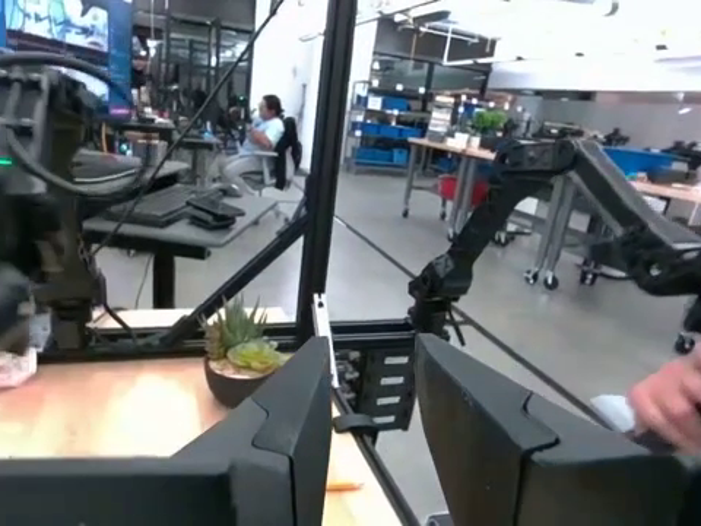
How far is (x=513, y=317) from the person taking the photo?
12.040ft

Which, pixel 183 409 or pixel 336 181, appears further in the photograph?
pixel 336 181

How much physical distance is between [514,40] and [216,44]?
12.379 feet

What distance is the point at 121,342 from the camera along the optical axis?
2.297 ft

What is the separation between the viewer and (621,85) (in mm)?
5657

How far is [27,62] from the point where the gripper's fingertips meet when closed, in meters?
0.430

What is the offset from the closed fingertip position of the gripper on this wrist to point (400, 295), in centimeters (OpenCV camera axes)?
(37.6, 23.2, 353.2)

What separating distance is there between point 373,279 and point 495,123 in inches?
115.97

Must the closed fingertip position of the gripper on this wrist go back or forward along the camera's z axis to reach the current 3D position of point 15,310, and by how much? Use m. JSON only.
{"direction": "forward", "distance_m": 0.131}

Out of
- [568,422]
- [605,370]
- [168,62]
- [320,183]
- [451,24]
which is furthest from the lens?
[451,24]

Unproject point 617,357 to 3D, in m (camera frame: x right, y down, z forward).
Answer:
(1.786, 0.634, 3.248)

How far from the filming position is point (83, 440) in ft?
1.710

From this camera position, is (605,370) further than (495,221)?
Yes

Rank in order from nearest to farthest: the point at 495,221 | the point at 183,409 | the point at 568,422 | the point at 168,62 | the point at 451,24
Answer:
the point at 568,422 → the point at 183,409 → the point at 495,221 → the point at 168,62 → the point at 451,24

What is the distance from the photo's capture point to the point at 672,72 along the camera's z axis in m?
5.371

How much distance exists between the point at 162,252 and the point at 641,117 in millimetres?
5982

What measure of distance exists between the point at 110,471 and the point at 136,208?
1.260 metres

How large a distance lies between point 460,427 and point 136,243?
1.176 meters

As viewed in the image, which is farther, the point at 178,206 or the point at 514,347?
the point at 514,347

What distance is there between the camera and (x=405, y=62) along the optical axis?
253.34 inches

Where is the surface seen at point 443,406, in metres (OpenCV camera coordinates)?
(0.017, 0.026, 0.087)

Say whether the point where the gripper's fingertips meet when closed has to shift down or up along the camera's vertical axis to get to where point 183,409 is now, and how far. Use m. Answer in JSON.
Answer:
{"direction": "down", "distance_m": 0.171}

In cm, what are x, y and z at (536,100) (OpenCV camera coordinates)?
(235.1, -206.2, 611.3)

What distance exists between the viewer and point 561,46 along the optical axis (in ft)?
19.547

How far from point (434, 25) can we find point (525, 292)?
12.949 feet

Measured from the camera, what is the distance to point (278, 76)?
538.1 centimetres

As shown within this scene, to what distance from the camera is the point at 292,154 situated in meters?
5.239
